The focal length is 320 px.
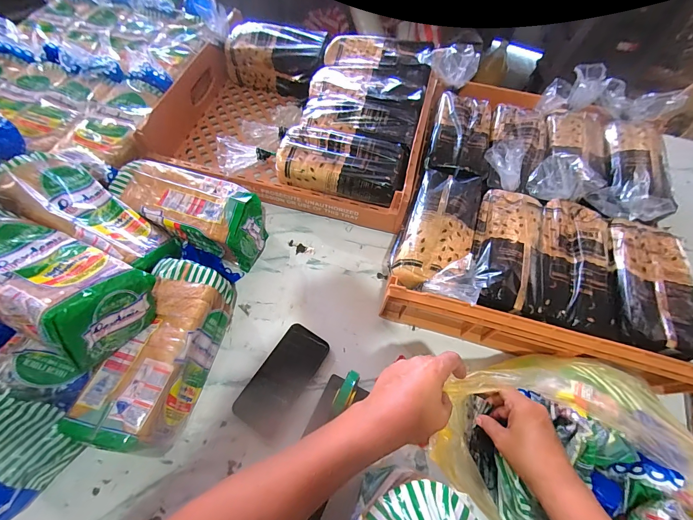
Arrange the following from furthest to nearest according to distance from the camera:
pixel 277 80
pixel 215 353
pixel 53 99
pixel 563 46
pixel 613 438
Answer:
pixel 563 46 > pixel 277 80 > pixel 53 99 > pixel 215 353 > pixel 613 438

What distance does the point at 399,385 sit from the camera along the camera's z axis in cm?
32.8

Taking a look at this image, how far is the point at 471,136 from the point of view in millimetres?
639

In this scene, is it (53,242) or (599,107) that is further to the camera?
(599,107)

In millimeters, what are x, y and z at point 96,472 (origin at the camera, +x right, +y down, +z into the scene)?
(-366, 311, 471)

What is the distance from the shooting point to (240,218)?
21.98 inches

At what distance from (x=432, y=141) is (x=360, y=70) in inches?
10.50

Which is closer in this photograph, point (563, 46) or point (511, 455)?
point (511, 455)

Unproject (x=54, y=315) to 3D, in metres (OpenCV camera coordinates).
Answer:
(-0.329, 0.062, 0.363)

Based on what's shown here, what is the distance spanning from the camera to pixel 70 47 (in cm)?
73.9

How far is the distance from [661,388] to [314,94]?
33.44 inches

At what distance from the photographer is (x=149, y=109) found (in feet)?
2.24

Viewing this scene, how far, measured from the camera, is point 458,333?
557 mm

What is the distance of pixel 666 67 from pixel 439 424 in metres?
1.83

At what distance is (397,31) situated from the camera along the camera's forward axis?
5.866 feet

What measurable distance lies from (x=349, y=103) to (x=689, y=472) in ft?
2.42

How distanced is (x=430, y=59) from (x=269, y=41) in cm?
39.6

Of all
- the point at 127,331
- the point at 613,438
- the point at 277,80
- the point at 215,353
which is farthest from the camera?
the point at 277,80

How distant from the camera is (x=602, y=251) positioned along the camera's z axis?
1.709ft

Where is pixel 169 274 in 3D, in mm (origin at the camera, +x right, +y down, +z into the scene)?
(-277, 22, 504)

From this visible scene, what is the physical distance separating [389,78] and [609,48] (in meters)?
1.17

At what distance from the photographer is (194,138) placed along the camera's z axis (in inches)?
30.50

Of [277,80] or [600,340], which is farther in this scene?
[277,80]
